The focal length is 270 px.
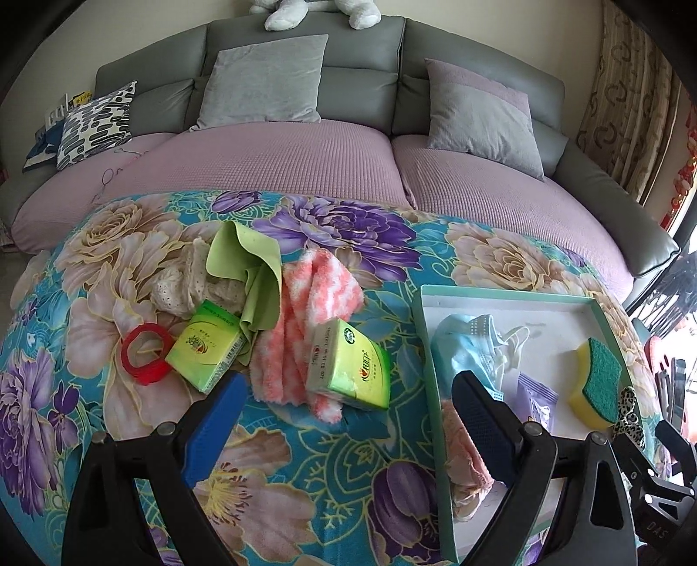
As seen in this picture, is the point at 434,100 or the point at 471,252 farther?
the point at 434,100

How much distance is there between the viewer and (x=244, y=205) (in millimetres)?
335

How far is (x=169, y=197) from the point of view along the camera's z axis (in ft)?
1.14

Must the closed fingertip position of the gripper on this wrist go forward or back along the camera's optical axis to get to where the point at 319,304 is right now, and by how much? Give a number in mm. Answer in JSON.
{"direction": "forward", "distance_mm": 59}

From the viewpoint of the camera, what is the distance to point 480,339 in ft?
0.58

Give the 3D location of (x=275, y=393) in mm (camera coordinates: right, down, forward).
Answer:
(-48, 63, 167)

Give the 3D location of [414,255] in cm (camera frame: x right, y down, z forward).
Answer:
(7.8, -5.1, 30.3)

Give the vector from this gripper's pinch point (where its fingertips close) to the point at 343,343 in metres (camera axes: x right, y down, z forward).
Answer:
(-0.002, -0.008, 0.032)

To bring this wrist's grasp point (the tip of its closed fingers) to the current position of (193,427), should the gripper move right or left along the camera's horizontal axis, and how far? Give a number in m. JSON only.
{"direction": "left", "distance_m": 0.050}

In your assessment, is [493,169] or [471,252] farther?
[493,169]

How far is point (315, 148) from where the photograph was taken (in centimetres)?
49.4

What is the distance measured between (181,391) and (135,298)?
0.12 meters

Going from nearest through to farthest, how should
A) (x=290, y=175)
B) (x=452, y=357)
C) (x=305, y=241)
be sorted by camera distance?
(x=452, y=357) → (x=305, y=241) → (x=290, y=175)

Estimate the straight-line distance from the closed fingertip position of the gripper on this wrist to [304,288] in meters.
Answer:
0.09

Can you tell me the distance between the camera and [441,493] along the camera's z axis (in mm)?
140

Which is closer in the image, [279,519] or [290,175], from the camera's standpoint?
[279,519]

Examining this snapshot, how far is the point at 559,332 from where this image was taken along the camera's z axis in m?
0.25

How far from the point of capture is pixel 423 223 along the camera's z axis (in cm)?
34.9

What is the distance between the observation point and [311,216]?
0.33 meters

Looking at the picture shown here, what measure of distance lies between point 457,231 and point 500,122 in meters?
0.57

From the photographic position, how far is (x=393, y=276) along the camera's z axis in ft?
0.92

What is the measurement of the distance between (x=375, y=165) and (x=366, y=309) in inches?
14.75

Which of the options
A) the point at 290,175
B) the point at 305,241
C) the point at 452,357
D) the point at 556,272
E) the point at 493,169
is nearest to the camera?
the point at 452,357

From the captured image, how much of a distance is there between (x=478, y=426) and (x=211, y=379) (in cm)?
17.4

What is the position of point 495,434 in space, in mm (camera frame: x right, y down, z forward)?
(50, 46, 72)

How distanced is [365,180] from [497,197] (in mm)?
280

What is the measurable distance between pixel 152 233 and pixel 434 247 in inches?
14.66
